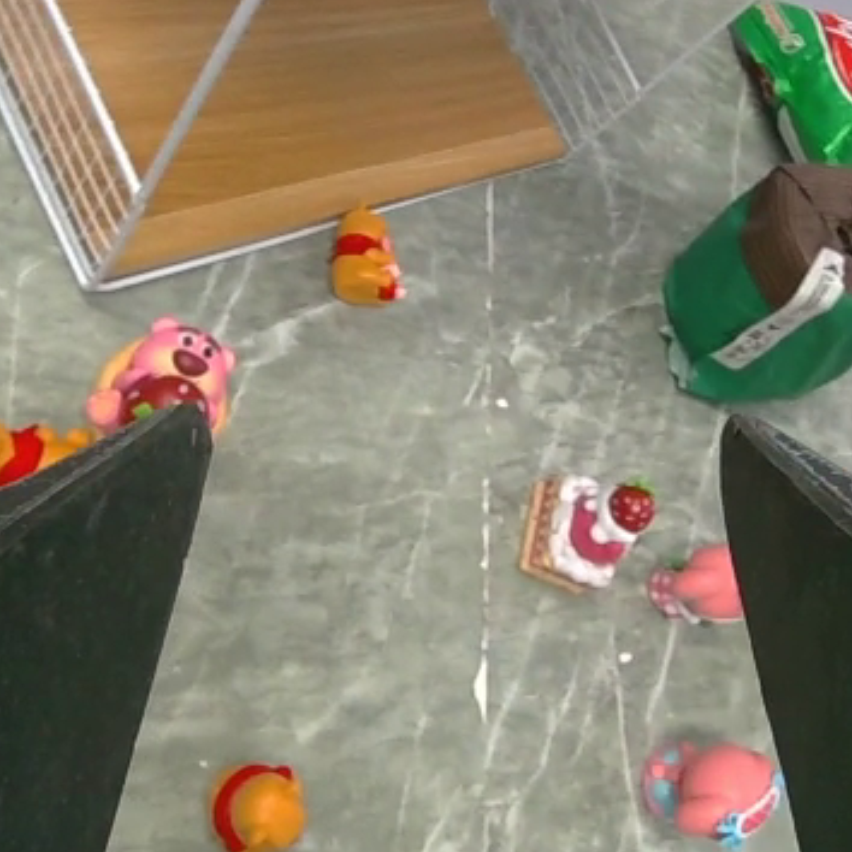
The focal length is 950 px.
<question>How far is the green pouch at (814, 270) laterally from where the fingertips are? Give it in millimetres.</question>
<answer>right: 171 millimetres</answer>
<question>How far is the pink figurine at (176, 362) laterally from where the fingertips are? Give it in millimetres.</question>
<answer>left: 119 millimetres</answer>
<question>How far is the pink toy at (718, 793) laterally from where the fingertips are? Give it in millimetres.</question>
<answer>right: 105 millimetres</answer>
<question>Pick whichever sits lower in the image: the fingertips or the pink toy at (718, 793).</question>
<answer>the pink toy at (718, 793)</answer>
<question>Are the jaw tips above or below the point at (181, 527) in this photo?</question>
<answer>above</answer>
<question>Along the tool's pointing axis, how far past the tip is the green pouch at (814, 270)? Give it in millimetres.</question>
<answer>259 millimetres</answer>
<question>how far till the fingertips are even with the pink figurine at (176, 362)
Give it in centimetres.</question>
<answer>13 centimetres</answer>
